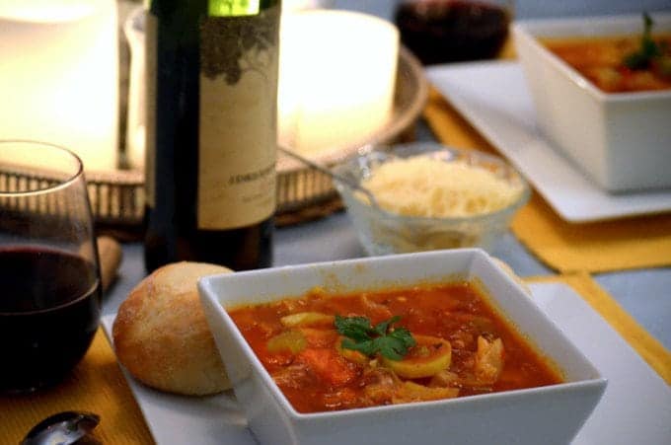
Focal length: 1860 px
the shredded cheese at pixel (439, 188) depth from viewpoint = 114.8 centimetres
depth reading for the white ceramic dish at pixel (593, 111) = 122.0 centimetres
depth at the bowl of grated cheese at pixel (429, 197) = 113.8 centimetres
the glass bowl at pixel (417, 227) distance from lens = 110.7 centimetres
